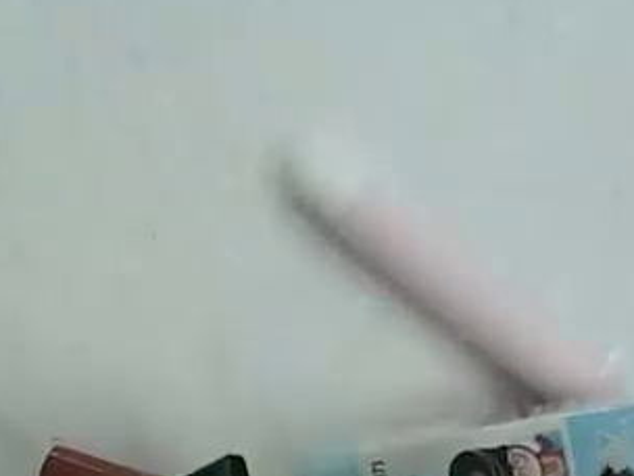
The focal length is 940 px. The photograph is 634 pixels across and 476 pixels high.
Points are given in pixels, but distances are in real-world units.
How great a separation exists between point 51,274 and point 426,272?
2.92 inches

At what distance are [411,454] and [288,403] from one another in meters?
0.030

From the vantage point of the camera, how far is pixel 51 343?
0.184m

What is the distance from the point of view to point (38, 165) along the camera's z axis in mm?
191

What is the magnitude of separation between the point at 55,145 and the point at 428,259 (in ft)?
0.257

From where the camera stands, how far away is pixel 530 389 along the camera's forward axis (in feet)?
0.589

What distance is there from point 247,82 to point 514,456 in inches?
3.57

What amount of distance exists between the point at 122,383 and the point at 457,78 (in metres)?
0.090

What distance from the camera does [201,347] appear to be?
18.2 cm

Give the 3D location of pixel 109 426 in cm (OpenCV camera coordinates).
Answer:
(-4.0, 3.7, 18.0)

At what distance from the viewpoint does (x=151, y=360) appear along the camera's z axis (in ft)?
0.597

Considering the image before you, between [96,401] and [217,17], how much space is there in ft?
0.266

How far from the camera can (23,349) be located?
0.184 meters

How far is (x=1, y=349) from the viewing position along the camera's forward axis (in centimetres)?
18.4

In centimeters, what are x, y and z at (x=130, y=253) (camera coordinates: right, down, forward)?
(-3.7, 0.3, 18.7)

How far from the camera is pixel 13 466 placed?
17.9cm

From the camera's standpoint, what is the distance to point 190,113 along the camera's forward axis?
0.631ft

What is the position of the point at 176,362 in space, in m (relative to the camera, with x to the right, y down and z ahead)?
(-0.027, 0.024, 0.182)
